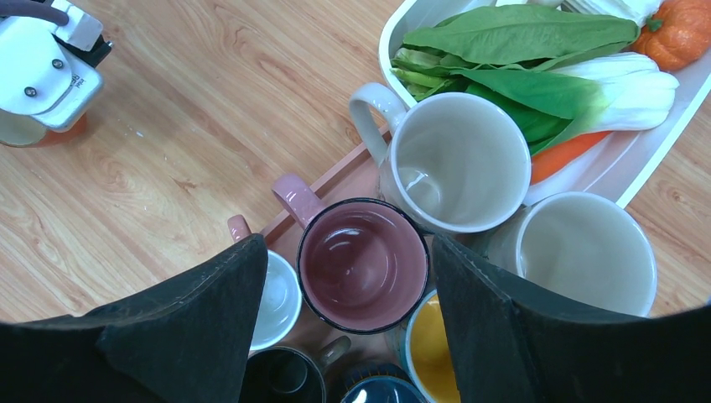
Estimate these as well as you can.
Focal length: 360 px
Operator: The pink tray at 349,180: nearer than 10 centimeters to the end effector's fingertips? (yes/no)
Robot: no
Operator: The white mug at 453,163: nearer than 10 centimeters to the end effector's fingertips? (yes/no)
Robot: no
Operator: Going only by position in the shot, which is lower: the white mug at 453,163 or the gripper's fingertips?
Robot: the gripper's fingertips
